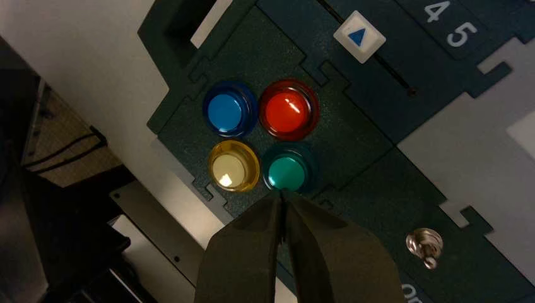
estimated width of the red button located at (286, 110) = 0.9 in
